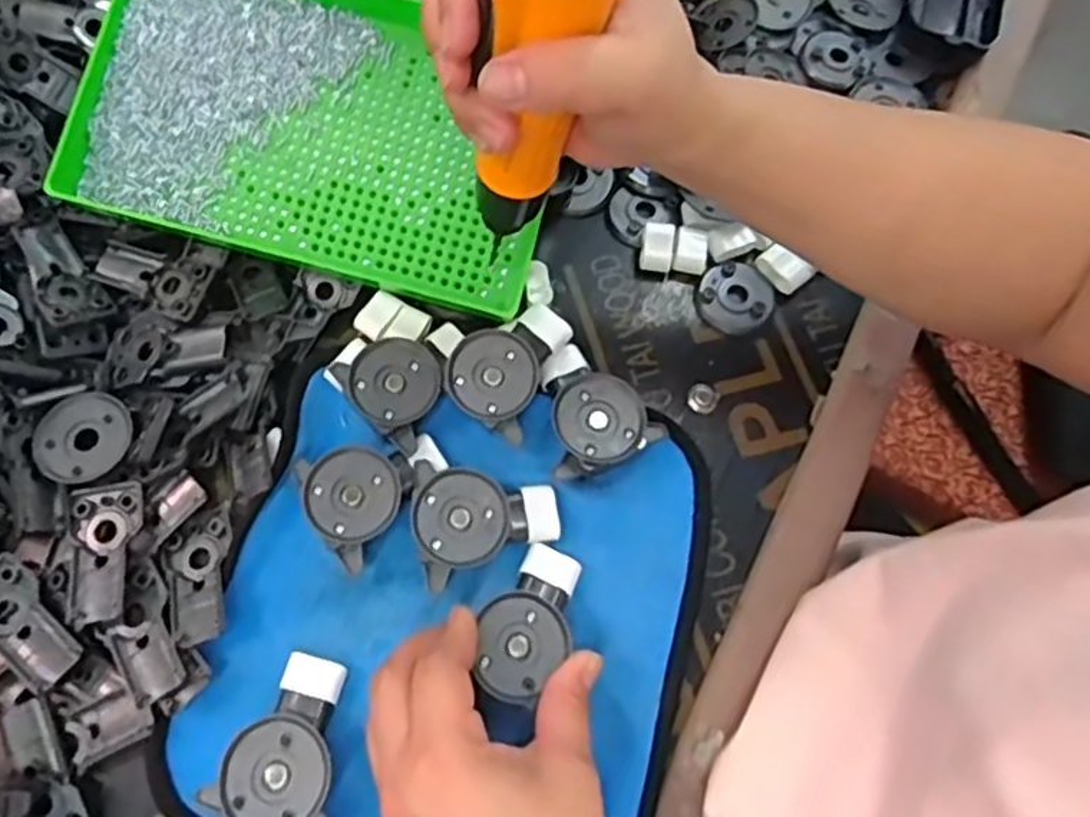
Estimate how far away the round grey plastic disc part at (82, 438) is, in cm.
38.4
